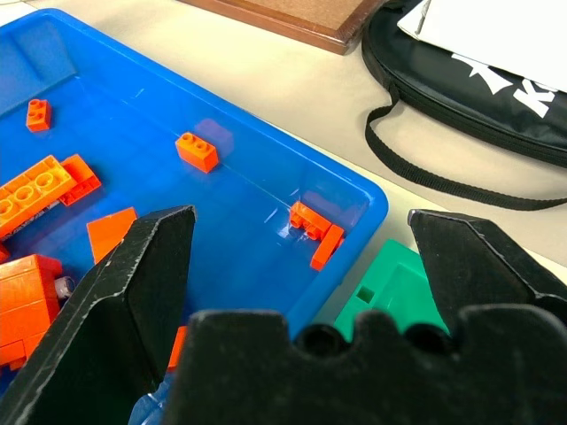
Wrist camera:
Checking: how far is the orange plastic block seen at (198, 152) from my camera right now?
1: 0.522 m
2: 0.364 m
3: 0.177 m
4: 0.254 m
4
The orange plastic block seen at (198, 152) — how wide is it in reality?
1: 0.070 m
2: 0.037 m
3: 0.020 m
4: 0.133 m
3
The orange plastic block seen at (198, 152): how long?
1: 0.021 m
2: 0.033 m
2
